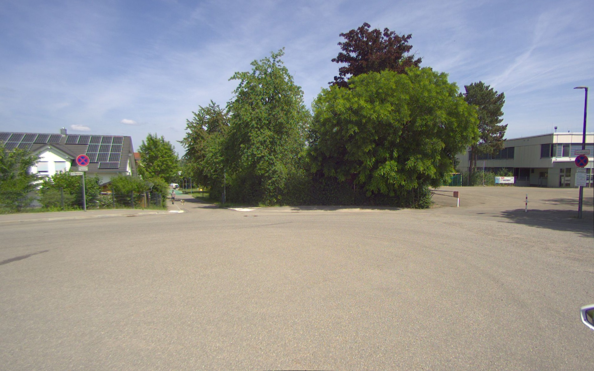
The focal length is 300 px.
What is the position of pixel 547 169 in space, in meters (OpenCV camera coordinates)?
(39.12, -2.77, 47.96)

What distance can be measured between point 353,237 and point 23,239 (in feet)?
30.3

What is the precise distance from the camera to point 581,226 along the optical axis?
39.3ft

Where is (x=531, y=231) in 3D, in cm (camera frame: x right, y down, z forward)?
(809, 147, 1059)

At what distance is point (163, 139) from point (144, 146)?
463 cm

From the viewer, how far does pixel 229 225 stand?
1196 cm

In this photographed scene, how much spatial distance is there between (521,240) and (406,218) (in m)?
5.97

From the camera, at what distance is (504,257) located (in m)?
6.73

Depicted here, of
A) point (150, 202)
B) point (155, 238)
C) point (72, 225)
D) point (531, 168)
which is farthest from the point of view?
point (531, 168)

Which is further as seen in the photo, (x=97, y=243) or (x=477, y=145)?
(x=477, y=145)

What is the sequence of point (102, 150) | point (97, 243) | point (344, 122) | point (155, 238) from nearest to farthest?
point (97, 243)
point (155, 238)
point (344, 122)
point (102, 150)

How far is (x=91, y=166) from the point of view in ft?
99.8

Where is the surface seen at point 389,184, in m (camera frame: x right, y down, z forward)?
(6.16, -0.21, 20.89)

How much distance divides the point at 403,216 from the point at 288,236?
8285 mm

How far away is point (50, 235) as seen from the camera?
906 centimetres

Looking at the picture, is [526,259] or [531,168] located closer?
[526,259]

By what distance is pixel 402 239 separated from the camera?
901cm

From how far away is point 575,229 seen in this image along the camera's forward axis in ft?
36.0

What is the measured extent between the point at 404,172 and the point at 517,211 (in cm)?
645

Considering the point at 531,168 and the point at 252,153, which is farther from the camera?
the point at 531,168

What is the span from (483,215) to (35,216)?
828 inches

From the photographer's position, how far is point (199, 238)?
28.6ft

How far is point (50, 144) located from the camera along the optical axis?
2903 centimetres
